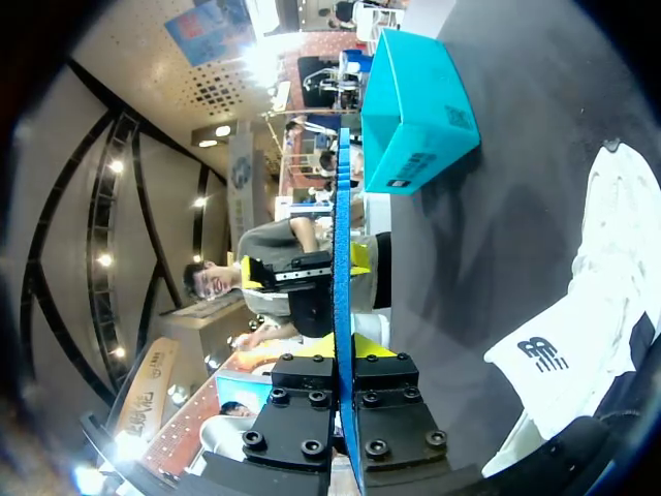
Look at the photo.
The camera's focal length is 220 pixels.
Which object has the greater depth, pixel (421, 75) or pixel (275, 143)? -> pixel (275, 143)
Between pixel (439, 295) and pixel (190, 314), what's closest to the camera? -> pixel (439, 295)
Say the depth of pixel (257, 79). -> approximately 3.86 metres
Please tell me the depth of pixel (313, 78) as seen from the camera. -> approximately 4.39 metres
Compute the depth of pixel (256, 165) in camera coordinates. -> approximately 5.83 metres
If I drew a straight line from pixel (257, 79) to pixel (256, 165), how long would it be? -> approximately 2.70 metres
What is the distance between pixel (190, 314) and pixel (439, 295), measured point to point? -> approximately 6.42 metres
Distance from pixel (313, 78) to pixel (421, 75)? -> approximately 6.14 metres
